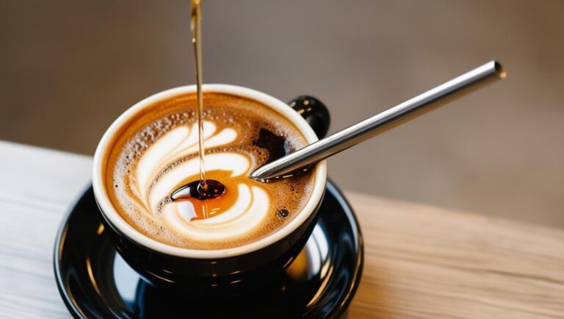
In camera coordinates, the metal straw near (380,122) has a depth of 40 cm.
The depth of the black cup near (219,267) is 38 cm.
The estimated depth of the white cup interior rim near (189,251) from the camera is 37 cm.
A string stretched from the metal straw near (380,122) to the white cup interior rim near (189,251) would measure 9 cm.
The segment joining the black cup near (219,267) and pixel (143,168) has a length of 7 cm.
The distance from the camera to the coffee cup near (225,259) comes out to 37 cm.
